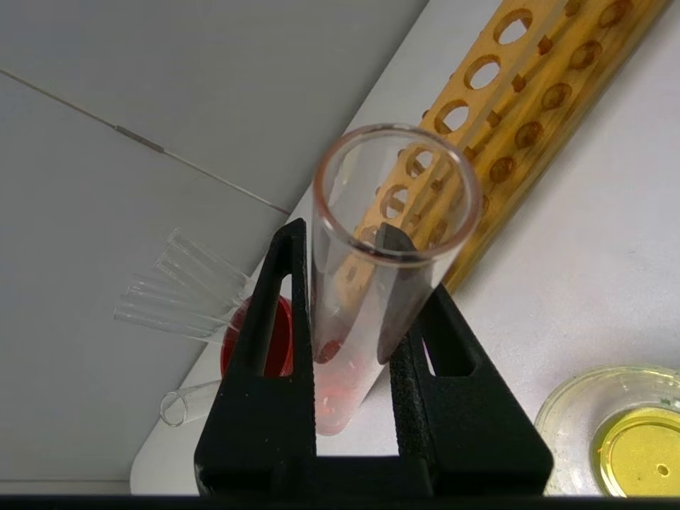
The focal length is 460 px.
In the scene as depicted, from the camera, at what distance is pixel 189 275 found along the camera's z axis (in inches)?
18.82

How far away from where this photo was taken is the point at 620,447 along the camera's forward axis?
24.3cm

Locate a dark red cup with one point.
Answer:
[281, 342]

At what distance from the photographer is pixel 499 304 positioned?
1.017 ft

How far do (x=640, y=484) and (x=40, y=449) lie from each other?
0.55m

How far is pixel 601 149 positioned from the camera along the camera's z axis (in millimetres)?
299

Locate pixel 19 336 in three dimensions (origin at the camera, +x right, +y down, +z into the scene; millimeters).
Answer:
(-306, 78, 410)

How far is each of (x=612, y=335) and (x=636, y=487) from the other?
75mm

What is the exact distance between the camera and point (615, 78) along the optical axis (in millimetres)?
307

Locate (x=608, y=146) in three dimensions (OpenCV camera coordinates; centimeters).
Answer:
(16.6, -6.7, 29.7)

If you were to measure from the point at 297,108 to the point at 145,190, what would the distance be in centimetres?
16.6

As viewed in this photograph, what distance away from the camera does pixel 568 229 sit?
29.7 centimetres

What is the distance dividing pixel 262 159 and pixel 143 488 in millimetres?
412

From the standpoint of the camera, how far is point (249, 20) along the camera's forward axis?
1.256ft

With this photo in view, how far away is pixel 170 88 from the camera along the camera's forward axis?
37.6cm

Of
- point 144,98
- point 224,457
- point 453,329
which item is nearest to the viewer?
point 224,457

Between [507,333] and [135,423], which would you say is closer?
[507,333]

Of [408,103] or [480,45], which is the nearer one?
[480,45]
